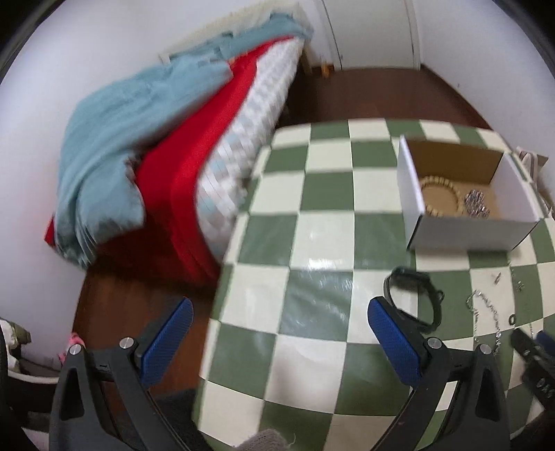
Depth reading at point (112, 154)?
383 millimetres.
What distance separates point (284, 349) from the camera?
It's about 207 millimetres away.
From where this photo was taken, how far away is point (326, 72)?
1579 millimetres.
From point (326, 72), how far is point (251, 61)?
Somewhere around 1216 millimetres.
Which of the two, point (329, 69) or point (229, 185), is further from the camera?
Point (329, 69), I'd say.
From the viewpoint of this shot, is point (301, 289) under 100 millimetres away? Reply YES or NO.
NO
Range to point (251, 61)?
Somewhere near 785 millimetres.
